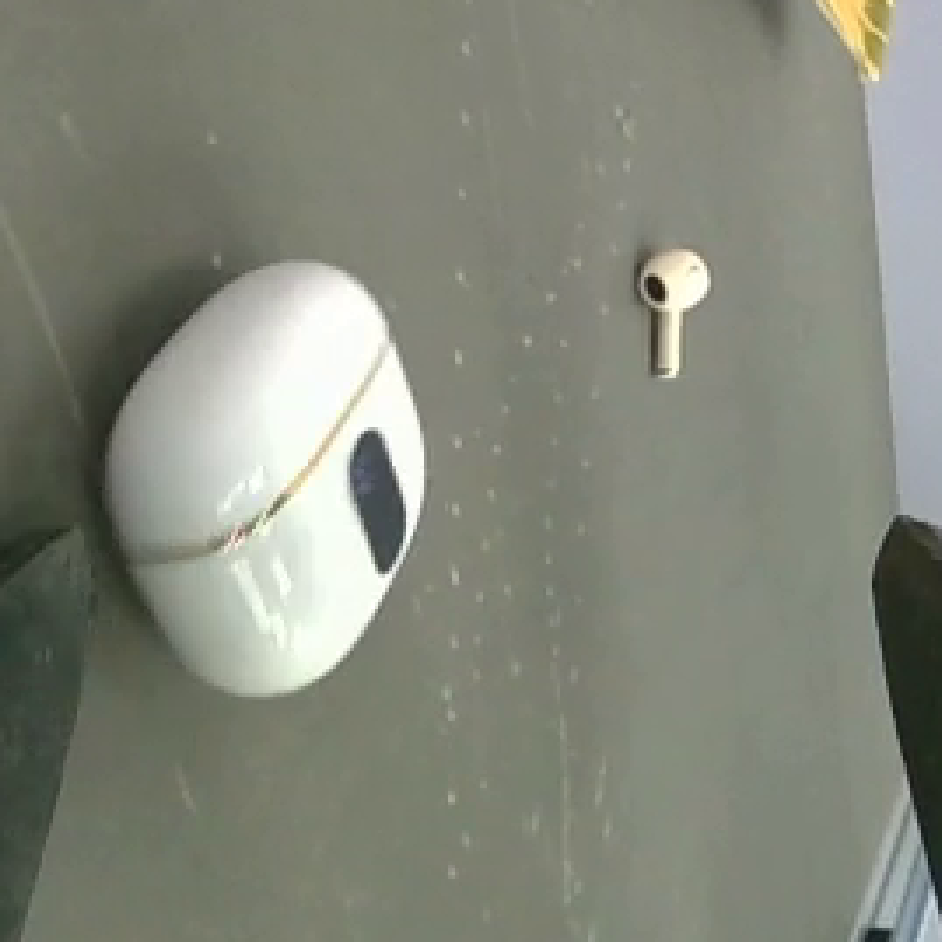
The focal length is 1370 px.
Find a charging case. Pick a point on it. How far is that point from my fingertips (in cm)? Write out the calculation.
Where the fingertips would meet: pixel (475, 560), depth ≈ 14.9 cm
Charging case: pixel (267, 478), depth ≈ 15.6 cm
Ahead = object depth - fingertip depth = 15.6 - 14.9 = 0.7 cm
Right of the fingertips ≈ -2.4 cm
Down from the fingertips ≈ -0.8 cm
Total distance = √(ahead² + right² + down²) = √(0.7² + (-2.4)² + (-0.8)²) = 2.6 cm
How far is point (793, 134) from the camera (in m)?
0.487
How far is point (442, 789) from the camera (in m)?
0.238
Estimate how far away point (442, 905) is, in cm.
23.6
